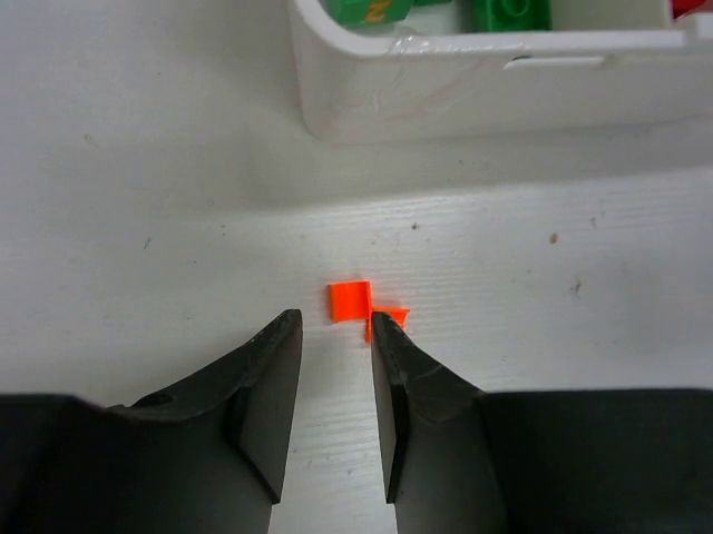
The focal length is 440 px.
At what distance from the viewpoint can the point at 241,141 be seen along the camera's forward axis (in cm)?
17.5

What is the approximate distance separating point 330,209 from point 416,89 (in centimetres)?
7.3

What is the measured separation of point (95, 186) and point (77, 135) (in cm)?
2.0

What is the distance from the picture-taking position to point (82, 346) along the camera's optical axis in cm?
16.1

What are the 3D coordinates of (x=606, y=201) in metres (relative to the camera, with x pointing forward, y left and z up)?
(0.215, -0.123, 0.036)

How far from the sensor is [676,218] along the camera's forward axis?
0.225 meters

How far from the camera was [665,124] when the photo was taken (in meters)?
0.225

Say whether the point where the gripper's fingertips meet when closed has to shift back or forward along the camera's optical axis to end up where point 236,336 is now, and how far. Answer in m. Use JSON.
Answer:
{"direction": "forward", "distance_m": 0.024}

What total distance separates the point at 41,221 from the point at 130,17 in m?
0.086

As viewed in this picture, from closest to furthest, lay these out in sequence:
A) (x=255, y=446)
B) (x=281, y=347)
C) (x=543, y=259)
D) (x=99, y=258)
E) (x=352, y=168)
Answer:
(x=255, y=446), (x=281, y=347), (x=99, y=258), (x=352, y=168), (x=543, y=259)

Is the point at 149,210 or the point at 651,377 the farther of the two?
the point at 651,377

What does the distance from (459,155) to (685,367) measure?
0.536ft

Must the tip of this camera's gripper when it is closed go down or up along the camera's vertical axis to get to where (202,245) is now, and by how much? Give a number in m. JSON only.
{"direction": "up", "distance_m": 0.027}

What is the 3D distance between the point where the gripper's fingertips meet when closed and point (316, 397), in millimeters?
49

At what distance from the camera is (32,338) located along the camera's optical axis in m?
0.157

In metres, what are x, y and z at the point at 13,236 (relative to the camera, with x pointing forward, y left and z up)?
(0.156, 0.125, 0.013)

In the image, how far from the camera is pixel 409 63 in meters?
0.101

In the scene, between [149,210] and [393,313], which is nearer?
[149,210]

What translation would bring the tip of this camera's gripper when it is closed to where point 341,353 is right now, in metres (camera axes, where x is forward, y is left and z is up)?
(0.034, 0.002, -0.017)

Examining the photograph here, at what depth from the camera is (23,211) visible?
157 mm

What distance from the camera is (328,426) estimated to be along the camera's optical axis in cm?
18.1

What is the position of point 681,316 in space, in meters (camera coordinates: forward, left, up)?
(0.224, -0.168, -0.022)

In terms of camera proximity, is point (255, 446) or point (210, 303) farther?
point (210, 303)

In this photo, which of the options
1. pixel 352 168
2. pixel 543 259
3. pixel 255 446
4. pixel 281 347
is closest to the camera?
pixel 255 446

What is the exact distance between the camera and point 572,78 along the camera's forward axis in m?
0.128

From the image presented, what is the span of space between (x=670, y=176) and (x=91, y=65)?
271 mm

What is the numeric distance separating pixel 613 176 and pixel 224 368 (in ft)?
0.689
